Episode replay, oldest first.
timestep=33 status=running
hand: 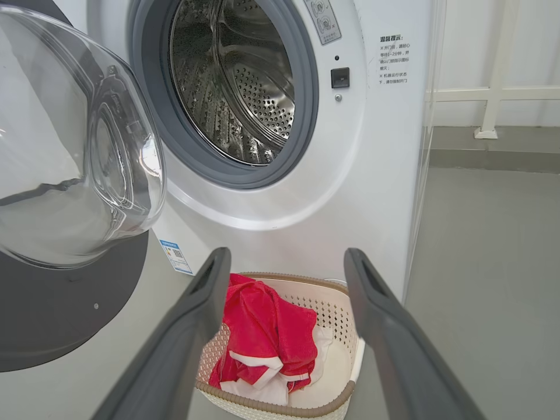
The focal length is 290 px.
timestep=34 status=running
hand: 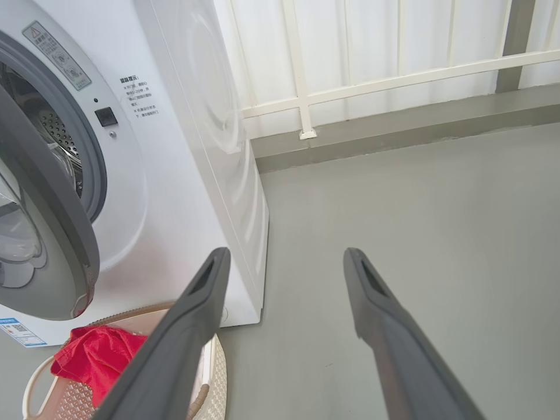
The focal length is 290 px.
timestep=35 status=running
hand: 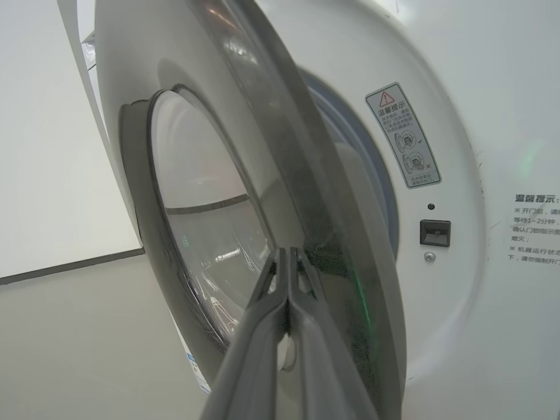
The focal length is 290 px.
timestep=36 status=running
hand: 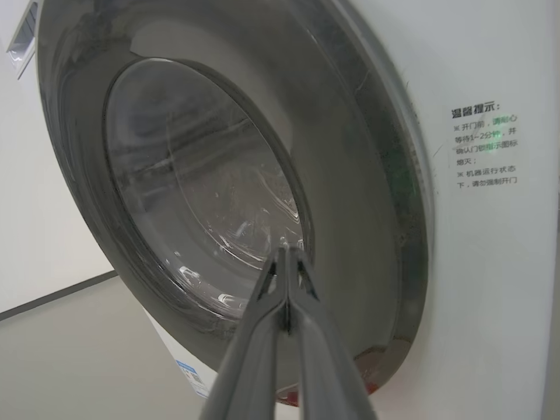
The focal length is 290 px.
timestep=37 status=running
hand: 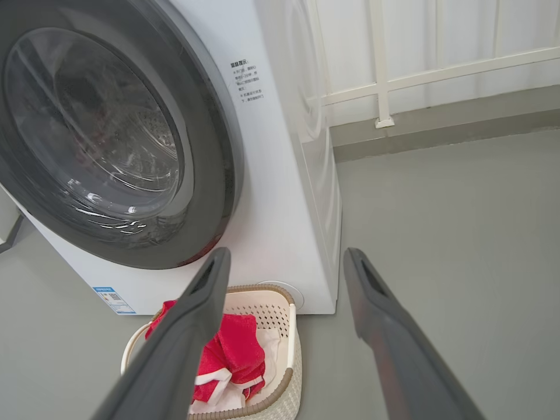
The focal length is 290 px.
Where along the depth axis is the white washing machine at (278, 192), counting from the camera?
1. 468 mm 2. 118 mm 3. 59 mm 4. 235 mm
1
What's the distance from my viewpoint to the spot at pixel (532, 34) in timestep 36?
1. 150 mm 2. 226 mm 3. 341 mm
1
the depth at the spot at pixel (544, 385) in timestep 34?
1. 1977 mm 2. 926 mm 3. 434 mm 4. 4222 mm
3
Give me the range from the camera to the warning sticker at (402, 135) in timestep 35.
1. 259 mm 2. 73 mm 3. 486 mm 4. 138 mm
1
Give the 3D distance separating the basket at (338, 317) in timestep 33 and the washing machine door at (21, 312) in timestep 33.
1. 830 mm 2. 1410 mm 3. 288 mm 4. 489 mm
4
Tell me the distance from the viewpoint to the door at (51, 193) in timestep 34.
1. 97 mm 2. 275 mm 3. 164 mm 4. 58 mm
2
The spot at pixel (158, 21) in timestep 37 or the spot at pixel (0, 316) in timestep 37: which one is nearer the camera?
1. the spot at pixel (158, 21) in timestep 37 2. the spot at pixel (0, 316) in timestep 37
1
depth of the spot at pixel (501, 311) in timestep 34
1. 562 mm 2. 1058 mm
1
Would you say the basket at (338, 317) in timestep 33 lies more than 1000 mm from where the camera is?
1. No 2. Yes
1
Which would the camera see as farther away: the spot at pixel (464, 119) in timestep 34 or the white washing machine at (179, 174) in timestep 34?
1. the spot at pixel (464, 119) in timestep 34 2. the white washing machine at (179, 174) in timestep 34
1
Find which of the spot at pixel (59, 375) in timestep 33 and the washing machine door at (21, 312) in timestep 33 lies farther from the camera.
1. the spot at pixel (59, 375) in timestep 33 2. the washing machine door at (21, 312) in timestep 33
1
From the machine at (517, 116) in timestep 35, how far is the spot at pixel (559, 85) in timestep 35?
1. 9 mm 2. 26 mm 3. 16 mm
2
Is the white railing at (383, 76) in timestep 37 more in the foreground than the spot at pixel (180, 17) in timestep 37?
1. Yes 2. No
2
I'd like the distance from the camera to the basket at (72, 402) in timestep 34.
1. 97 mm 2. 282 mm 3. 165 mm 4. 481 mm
4
